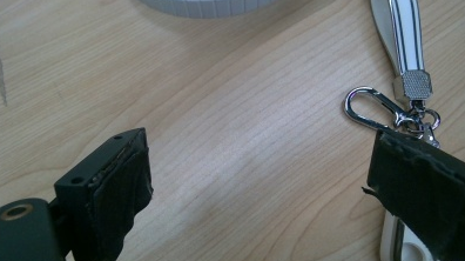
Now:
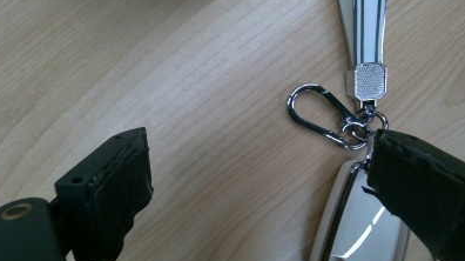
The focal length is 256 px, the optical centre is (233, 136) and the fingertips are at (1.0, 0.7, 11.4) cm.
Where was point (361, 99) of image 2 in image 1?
[411, 98]
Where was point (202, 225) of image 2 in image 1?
[269, 207]
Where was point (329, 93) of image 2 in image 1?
[381, 94]
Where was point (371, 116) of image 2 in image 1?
[422, 113]
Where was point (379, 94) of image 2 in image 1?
[427, 94]
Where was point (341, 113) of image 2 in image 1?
[393, 112]
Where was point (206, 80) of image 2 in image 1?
[274, 86]
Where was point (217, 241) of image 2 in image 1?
[284, 224]
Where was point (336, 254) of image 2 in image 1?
[409, 240]
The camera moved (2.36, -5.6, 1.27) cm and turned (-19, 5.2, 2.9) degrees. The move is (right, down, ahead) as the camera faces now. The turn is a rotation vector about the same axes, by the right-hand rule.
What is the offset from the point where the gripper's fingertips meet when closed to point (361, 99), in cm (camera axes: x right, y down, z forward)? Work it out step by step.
Same point in image 1: (411, 98)
Lens distortion: small
Without the rotation = (411, 98) rotated by (19, -5.2, -2.9) degrees = (392, -1)
Parallax in y = -1 - 99 = -100 px
Pixels from centre = -1 - 136 = -137 px
Depth = (focal length × move down - pixels from centre × move ahead) / parallax = (256 × (-5.6) - (-137) × 1.27) / (-100) = (-1433.6 - (-173.99)) / (-100) = -1259.61 / (-100) = 12.6 cm
Right of the camera = (x - centre x) × depth / focal length = (361 - 233) × 12.6 / 256 = 6.3 cm
Down from the camera = (y - centre y) × depth / focal length = (99 - 136) × 12.6 / 256 = -1.8 cm
Offset = (right, down, depth) - fingertips = (6.3, -1.8, 12.6) - (1.0, 0.7, 11.4) = (5.3, -2.5, 1.2) cm
Would closing now pinch that exact spot? no
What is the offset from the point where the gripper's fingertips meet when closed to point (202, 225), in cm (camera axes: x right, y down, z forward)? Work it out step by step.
Same point in image 1: (269, 207)
Lens distortion: small
Without the rotation = (269, 207) rotated by (19, -5.2, -2.9) degrees = (246, 119)
Parallax in y = 119 - 225 = -106 px
Pixels from centre = 119 - 136 = -17 px
Depth = (focal length × move down - pixels from centre × move ahead) / parallax = (256 × (-5.6) - (-17) × 1.27) / (-106) = (-1433.6 - (-21.59)) / (-106) = -1412.01 / (-106) = 13.3 cm
Right of the camera = (x - centre x) × depth / focal length = (202 - 233) × 13.3 / 256 = -1.6 cm
Down from the camera = (y - centre y) × depth / focal length = (225 - 136) × 13.3 / 256 = 4.6 cm
Offset = (right, down, depth) - fingertips = (-1.6, 4.6, 13.3) - (1.0, 0.7, 11.4) = (-2.6, 3.9, 1.9) cm
Would closing now pinch that exact spot? no
